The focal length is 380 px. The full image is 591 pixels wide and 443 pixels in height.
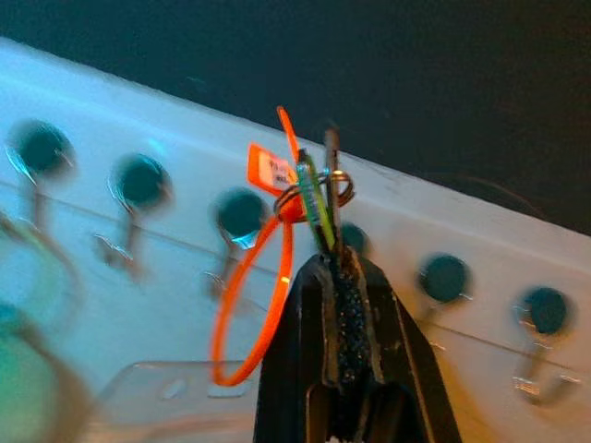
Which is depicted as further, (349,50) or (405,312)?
(349,50)

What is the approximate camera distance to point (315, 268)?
3.62 inches

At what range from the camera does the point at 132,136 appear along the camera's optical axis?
16.1cm

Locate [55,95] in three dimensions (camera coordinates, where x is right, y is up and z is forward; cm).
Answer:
(-10.4, 5.3, 16.2)

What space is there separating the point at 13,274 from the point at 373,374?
169mm

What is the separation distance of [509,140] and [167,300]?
169 millimetres

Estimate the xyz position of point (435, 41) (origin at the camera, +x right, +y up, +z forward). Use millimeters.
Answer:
(64, 81, 172)

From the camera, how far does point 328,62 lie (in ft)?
0.561

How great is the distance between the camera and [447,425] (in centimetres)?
6.4

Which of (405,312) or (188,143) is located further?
(188,143)

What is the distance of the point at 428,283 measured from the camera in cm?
15.9

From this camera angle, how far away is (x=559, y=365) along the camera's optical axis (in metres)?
0.157

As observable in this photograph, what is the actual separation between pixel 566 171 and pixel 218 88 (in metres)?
0.162

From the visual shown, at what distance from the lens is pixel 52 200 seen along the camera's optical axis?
0.161 meters

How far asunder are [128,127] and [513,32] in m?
0.180

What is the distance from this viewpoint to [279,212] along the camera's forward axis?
0.355 feet

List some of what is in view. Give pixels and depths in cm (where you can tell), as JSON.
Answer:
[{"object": "white rail", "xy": [480, 232], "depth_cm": 16.3}, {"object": "orange tag", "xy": [269, 170]}]
